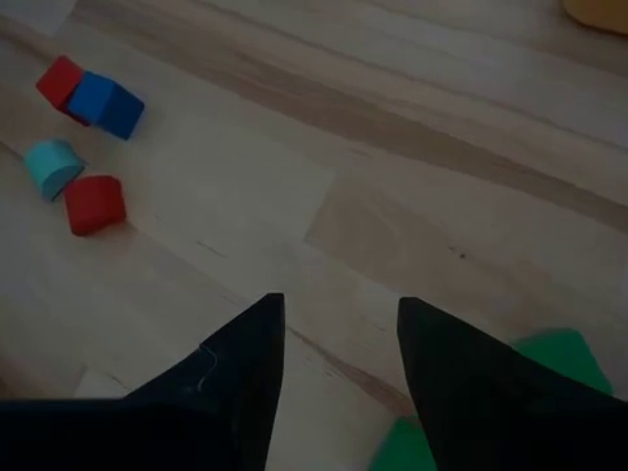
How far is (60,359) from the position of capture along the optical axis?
27.9 centimetres

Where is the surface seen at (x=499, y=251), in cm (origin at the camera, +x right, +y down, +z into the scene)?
(9.7, 0.9, 22.5)

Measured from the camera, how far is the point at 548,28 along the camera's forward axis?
9.50 inches

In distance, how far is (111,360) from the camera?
0.884 ft

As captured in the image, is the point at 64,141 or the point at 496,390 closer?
the point at 496,390

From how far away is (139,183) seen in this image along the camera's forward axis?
0.29 m

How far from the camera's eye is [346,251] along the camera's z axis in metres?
0.24

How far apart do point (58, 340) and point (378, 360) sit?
21.4cm

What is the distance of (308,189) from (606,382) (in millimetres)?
173

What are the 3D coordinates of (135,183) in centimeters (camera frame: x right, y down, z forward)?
(-12.3, -3.6, 29.2)

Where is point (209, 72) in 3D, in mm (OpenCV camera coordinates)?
(-72, -113, 294)

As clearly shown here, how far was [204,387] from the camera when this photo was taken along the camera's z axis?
6.0 centimetres

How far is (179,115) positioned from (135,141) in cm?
3.8

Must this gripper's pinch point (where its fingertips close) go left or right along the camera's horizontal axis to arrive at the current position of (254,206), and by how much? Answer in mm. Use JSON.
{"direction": "left", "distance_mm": 45}

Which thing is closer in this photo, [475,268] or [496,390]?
[496,390]

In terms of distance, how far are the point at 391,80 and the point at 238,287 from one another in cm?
15.5

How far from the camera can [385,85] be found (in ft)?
0.85

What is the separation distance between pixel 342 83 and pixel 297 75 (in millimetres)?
31

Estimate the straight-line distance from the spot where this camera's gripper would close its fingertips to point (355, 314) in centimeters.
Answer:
13.1

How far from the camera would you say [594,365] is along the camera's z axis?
17.9cm

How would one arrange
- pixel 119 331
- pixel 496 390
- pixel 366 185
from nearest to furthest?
pixel 496 390 → pixel 366 185 → pixel 119 331

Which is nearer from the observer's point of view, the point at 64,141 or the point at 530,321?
the point at 530,321

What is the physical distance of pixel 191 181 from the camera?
0.920 ft

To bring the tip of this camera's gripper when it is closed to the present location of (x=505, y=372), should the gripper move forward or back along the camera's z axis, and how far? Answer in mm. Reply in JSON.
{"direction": "back", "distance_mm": 43}

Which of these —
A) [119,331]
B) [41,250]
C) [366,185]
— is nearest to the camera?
[366,185]

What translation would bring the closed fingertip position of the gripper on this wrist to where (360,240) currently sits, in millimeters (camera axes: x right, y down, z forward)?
(18, -16, 135)

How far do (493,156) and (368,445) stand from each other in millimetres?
169
